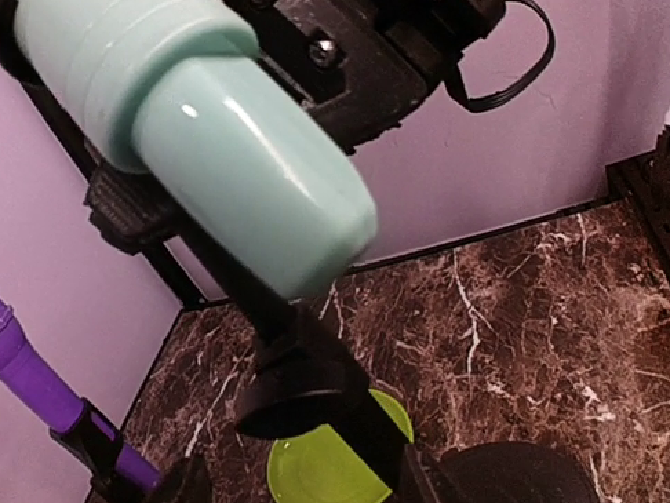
Which is closer to the camera if you compare the point at (146,120) and the point at (393,456)?
The point at (146,120).
Could you check which is nearer to the camera, the point at (390,104) or the mint microphone seen at (222,127)?
The mint microphone seen at (222,127).
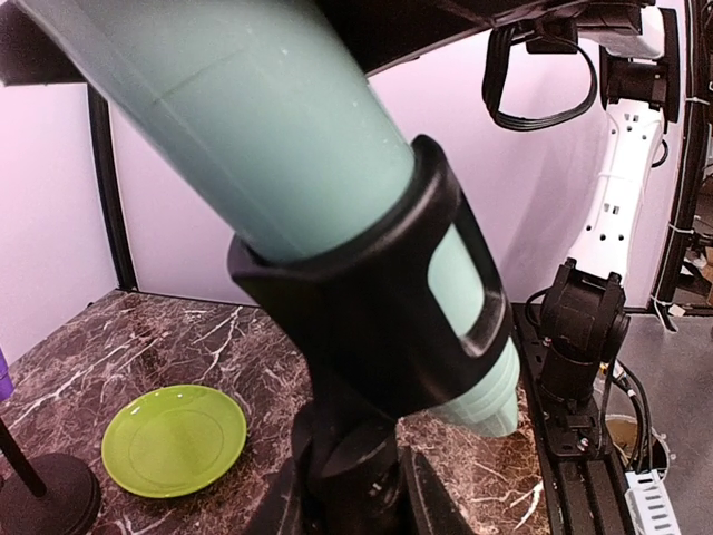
Which is closer to the camera if you compare the point at (500,214) and the clip seen at (334,301)?
The clip seen at (334,301).
Could you check which is nearer to the camera, the point at (115,411) or the point at (635,287)?
The point at (115,411).
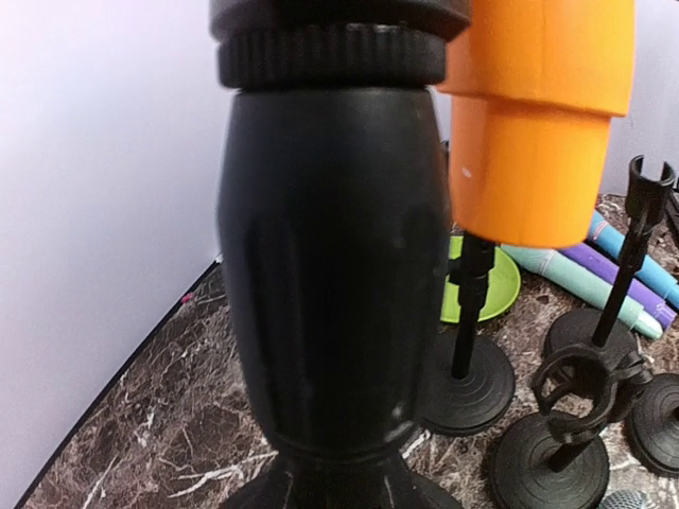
Which is closer to the camera if you compare the stand seen at (329,265) and the point at (94,250)?
The stand seen at (329,265).
Could you check which is nearer to the camera, the point at (170,477) or the point at (629,118)?
The point at (170,477).
